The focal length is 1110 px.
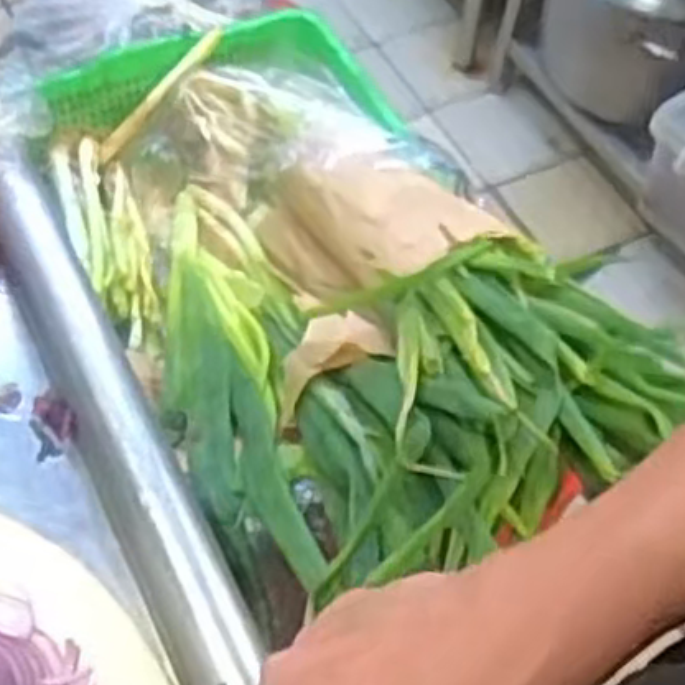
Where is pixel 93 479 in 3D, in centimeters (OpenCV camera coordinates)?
(-14.6, 8.0, 65.1)

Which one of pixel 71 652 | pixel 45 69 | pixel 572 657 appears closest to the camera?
pixel 572 657

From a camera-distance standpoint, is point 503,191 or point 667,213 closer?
point 667,213

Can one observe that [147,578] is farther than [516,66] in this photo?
No

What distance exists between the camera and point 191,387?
882 millimetres

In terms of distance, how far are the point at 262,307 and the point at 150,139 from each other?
0.756 feet

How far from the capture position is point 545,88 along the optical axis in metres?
1.92

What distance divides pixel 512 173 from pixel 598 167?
14.0 cm

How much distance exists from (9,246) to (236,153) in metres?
0.36

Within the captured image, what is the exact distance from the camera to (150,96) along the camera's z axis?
105.5cm

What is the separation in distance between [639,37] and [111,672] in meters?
1.33

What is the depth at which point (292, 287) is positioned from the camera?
937mm

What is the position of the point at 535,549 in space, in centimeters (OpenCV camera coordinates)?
(6.3, 6.7, 37.3)

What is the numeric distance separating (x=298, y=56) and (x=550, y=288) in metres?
0.40

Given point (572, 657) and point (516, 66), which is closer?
point (572, 657)

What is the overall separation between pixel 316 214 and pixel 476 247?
0.17 m

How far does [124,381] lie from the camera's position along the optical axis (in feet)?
2.21

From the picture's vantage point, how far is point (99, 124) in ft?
3.49

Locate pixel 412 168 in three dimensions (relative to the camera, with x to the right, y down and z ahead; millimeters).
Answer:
(59, -149, 945)

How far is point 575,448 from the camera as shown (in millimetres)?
735

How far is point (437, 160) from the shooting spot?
0.94m

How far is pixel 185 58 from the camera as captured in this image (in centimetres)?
106.4

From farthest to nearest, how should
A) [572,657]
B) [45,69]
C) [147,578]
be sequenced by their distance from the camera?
[45,69], [147,578], [572,657]
